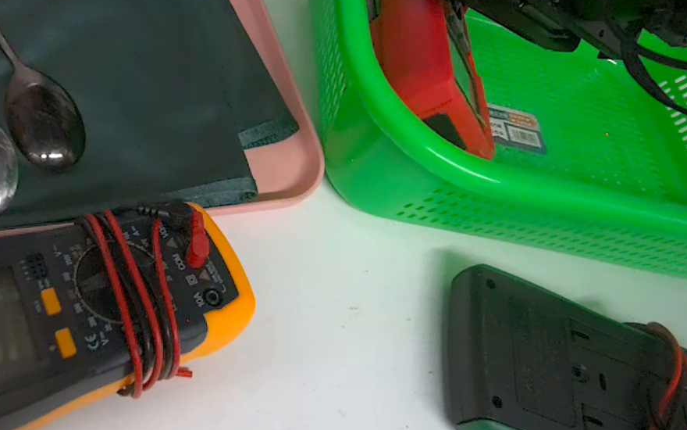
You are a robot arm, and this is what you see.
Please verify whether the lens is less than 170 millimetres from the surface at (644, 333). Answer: no
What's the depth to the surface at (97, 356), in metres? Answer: The camera is 0.177 metres from the surface at (97, 356).
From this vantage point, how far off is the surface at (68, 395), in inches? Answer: 6.7 inches, roughly.
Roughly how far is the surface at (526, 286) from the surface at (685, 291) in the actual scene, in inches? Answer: roughly 6.9 inches
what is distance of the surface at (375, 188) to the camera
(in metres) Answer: I'd estimate 0.301 metres.
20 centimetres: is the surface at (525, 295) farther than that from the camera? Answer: yes
